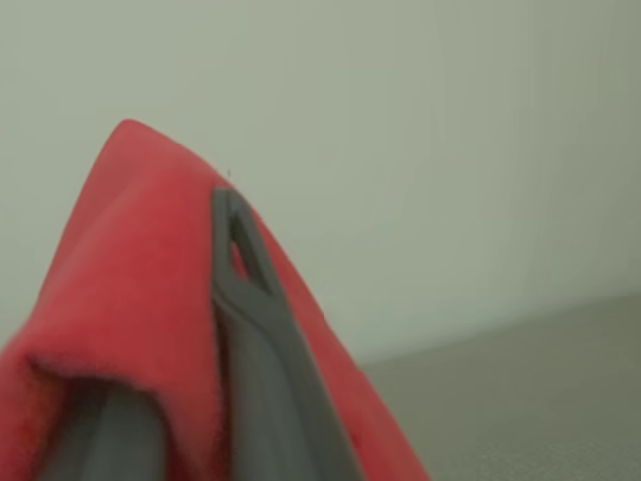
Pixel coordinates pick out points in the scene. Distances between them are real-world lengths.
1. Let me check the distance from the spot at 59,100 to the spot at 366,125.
Roughly 0.269 m in a straight line.
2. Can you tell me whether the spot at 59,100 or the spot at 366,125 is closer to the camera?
The spot at 59,100 is in front.
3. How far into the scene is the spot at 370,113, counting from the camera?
I'd say 0.530 m.
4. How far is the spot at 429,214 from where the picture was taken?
About 0.609 m from the camera.
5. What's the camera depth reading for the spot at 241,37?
Roughly 0.436 m.
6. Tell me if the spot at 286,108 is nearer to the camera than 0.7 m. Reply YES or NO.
YES
